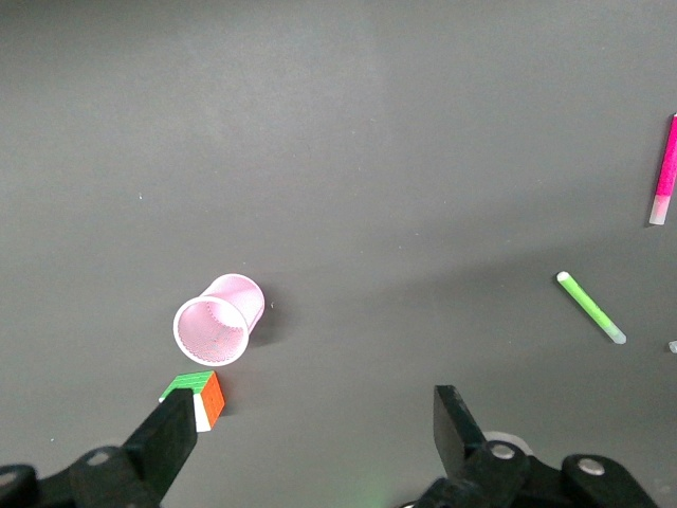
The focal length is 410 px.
measured depth of the surface at (x=307, y=303) = 56.7 centimeters
depth reading for the surface at (x=472, y=148) = 49.6 centimeters
the surface at (x=536, y=245) minus the surface at (x=553, y=19) depth = 7.1 centimeters
the surface at (x=208, y=151) to the surface at (x=307, y=303) dist = 23.6 centimeters
line length the surface at (x=423, y=348) to the surface at (x=472, y=148) = 27.5 centimeters
d(the surface at (x=553, y=19), the surface at (x=328, y=354)) = 49.5 centimeters
the surface at (x=208, y=151) distance from lens = 51.8 centimeters
